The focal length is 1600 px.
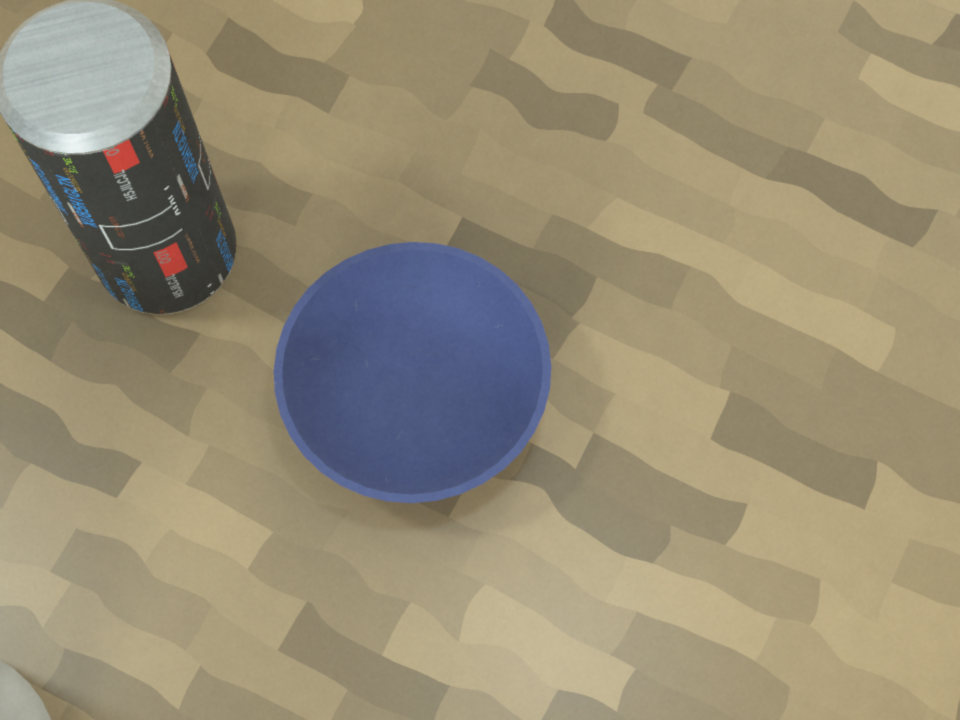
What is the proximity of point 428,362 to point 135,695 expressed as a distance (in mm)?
154

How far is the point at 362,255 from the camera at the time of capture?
22.30 inches

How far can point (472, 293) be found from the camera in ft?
1.882

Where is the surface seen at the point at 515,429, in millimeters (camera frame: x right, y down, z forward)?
(12, 24, 553)

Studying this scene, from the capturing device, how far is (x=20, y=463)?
1.876ft

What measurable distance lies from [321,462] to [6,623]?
0.124 m

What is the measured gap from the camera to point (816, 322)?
586 mm

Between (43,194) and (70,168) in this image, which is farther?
(43,194)

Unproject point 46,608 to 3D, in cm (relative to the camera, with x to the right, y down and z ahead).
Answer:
(-15.0, 8.6, 55.3)

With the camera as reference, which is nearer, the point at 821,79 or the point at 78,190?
the point at 78,190

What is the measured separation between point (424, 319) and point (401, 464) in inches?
2.18

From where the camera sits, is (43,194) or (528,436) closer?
(528,436)

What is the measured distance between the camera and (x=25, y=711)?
0.508 meters

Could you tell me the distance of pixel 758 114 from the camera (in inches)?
24.28

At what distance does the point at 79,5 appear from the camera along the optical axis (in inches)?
18.96

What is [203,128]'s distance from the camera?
618 mm

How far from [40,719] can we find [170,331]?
0.147 meters
